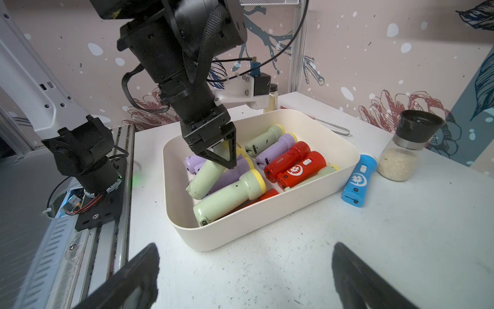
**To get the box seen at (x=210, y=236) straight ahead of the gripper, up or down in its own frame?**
Go down.

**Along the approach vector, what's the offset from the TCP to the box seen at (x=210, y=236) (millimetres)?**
Roughly 109 mm ahead of the tips.

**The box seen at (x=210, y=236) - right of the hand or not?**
no

